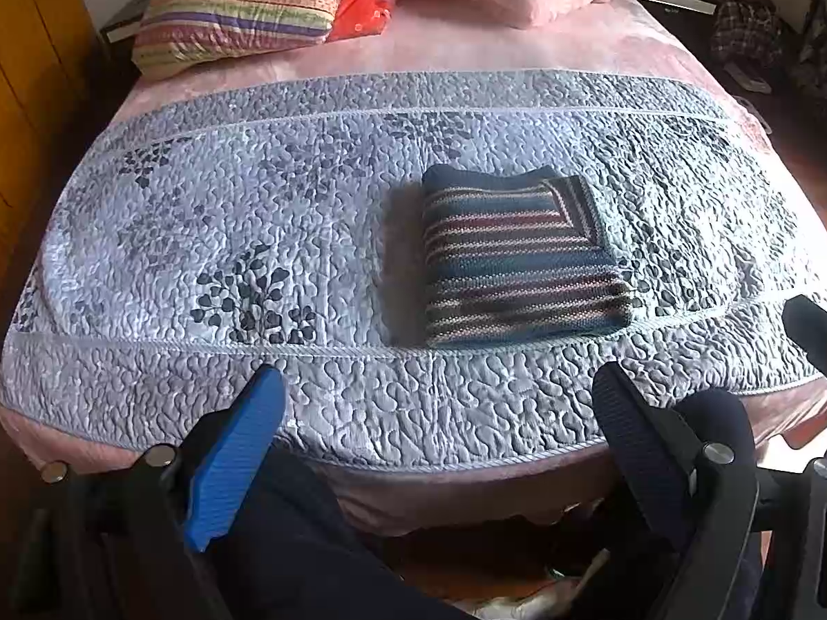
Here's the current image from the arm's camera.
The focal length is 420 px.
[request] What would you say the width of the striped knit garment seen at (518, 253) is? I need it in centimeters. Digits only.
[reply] 24.8
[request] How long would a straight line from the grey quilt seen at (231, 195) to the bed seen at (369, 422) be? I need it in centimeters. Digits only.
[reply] 44.8
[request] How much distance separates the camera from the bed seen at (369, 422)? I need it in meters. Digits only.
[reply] 0.444
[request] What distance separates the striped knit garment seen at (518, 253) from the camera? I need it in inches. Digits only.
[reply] 20.6
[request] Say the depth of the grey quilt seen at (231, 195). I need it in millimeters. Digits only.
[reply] 654
